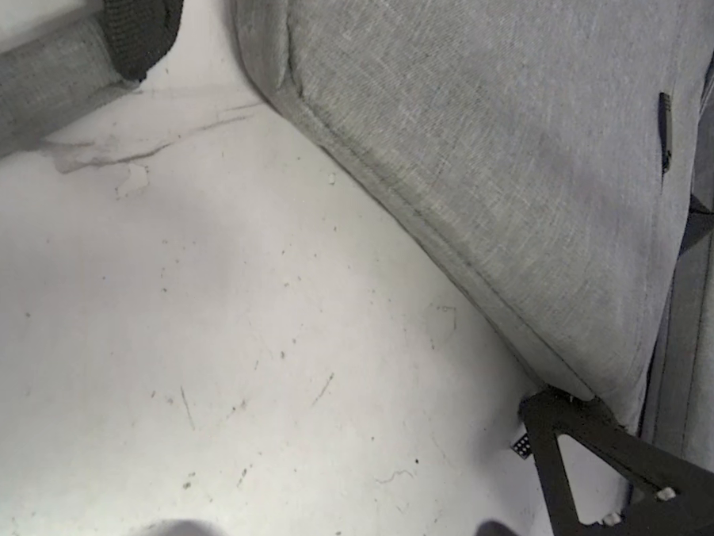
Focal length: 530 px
Question: At what distance from the camera does point (216,78) appear?
Answer: 5.7 inches from the camera.

Question: At what distance from the camera does point (162,486) appear?
Answer: 5.4 inches from the camera.

Question: At what distance from the camera does point (346,1) appear?
Answer: 5.8 inches from the camera.

